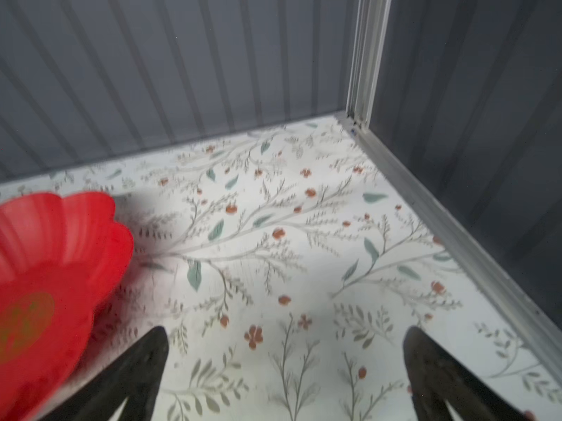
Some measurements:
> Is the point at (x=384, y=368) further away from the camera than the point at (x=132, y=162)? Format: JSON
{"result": false}
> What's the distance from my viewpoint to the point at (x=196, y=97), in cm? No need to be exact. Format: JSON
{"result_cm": 41}
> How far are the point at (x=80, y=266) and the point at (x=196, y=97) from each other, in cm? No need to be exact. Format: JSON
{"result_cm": 29}
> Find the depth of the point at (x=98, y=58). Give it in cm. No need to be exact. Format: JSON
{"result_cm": 34}
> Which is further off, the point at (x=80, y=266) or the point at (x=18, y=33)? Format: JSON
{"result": "point at (x=18, y=33)"}
